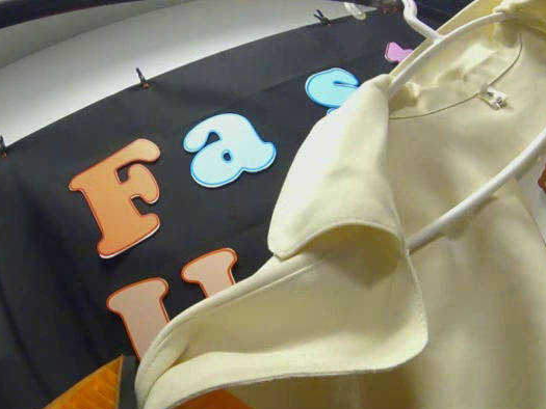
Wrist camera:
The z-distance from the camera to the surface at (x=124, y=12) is 140.2 centimeters.
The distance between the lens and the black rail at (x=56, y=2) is 10.6 centimeters.
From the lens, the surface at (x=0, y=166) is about 81.7 centimeters away.
